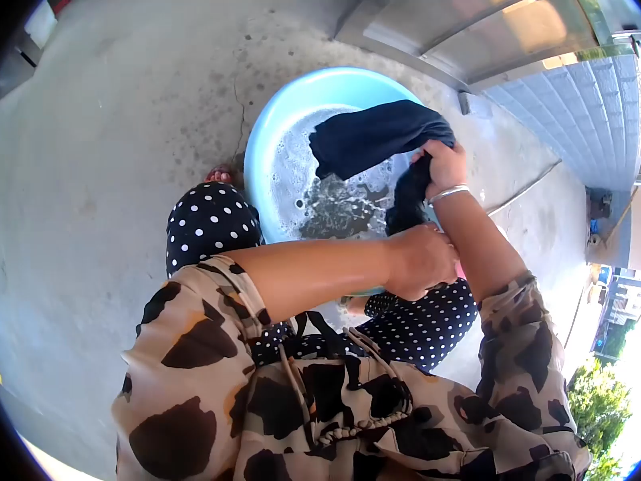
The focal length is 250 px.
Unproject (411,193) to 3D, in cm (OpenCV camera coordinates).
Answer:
(12.5, -6.5, 32.2)

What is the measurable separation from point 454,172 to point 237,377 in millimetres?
307

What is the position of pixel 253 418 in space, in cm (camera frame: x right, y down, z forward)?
(-4.5, 11.4, 12.4)

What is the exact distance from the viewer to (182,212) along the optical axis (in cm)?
22.0

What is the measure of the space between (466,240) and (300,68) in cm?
70.7

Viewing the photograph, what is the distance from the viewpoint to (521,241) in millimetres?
1132

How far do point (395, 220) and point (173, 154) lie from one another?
0.575 m

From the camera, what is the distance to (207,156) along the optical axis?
58.4cm

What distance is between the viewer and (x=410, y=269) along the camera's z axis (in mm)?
254

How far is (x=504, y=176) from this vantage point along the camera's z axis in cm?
101.1

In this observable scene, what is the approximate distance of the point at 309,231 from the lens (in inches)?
25.62

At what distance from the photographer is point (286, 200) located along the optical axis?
0.621 meters

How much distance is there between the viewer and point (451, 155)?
0.858ft

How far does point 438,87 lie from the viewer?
823 mm

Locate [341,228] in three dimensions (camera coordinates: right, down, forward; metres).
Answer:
(0.057, -0.032, 0.681)
